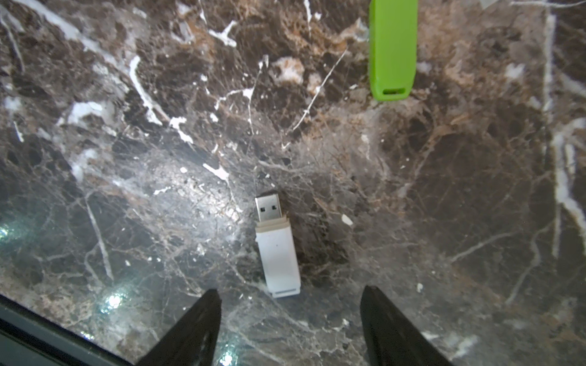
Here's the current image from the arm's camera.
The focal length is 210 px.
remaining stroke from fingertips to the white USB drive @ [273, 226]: 21 mm.
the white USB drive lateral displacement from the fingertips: Left by 10 mm.
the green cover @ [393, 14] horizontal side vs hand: Right.
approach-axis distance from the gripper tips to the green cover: 48 mm.
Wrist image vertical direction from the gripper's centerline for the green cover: Up.
